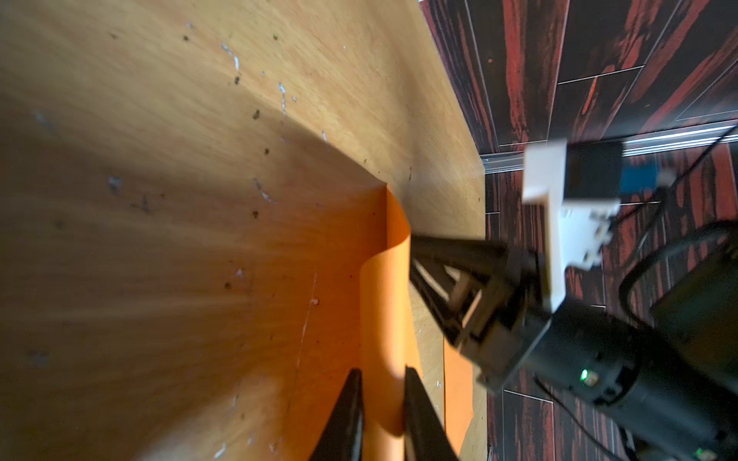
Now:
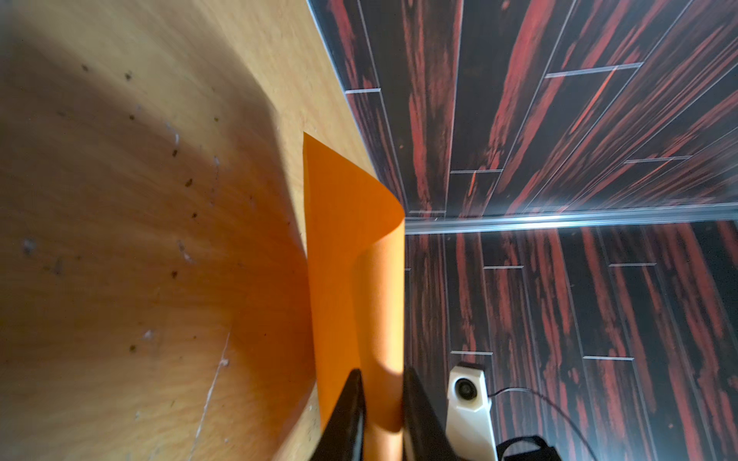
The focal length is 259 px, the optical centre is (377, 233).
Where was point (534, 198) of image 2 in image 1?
[693, 103]
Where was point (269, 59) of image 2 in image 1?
out of view
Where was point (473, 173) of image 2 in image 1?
[593, 79]
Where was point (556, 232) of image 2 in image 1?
[727, 149]
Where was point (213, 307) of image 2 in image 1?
[297, 248]
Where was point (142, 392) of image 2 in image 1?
[243, 325]
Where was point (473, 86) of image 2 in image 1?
out of view
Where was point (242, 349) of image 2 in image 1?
[330, 290]
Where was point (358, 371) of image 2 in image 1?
on the gripper
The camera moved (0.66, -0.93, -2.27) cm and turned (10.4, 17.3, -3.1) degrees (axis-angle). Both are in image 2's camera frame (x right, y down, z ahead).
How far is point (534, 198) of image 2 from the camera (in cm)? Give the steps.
Same point in image 1: (693, 103)
Lens distortion: small
Corrected for the turn = (693, 103) rotated by (-10.4, -17.3, 3.1) degrees = (541, 191)
Disparity in x = 541 - 534 = 7 px, too small to triangulate
Depth by eye ≈ 68.2 cm
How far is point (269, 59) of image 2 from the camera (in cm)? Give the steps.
Same point in image 1: out of view, so can't triangulate
Depth by eye ≈ 17.7 cm
